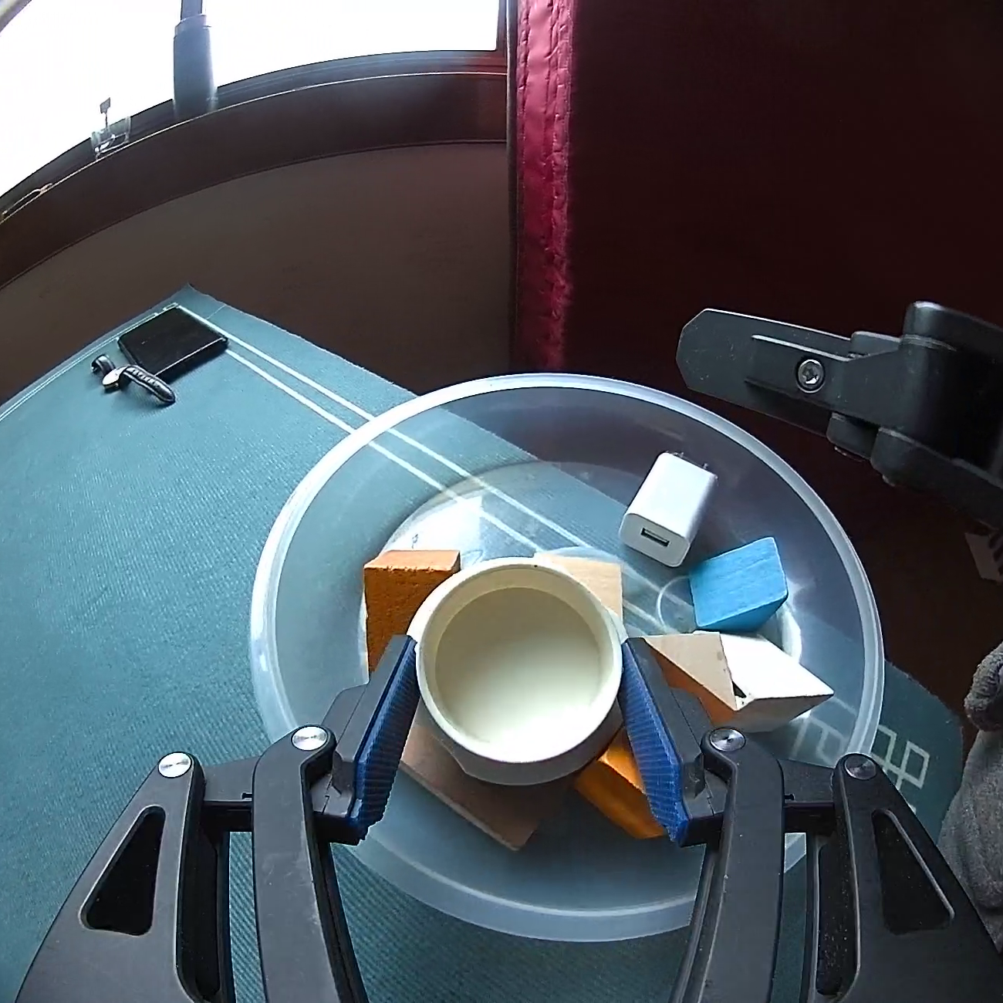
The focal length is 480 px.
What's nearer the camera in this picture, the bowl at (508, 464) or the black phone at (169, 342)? the bowl
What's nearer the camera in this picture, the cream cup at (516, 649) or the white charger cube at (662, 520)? the cream cup
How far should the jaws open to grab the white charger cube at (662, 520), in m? approx. 0.03 m
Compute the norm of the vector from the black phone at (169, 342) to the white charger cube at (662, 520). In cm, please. approx. 41 cm
